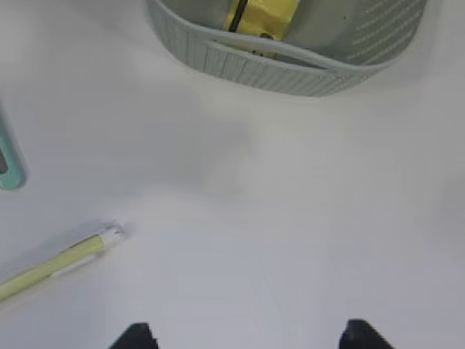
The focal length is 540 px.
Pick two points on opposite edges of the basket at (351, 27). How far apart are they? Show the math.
Real size ≈ 13.9 cm
Opposite edges: (160, 38), (411, 38)
Size in the image = 411 − 160 = 251 px
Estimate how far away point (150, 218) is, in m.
0.340
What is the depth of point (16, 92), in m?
0.332
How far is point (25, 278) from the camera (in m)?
0.314
